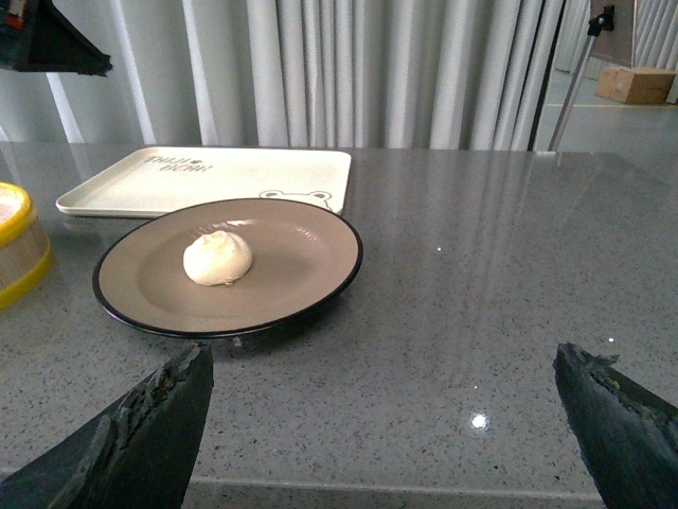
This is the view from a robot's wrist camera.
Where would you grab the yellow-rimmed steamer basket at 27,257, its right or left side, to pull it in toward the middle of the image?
right
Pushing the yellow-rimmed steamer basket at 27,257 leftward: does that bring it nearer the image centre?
no
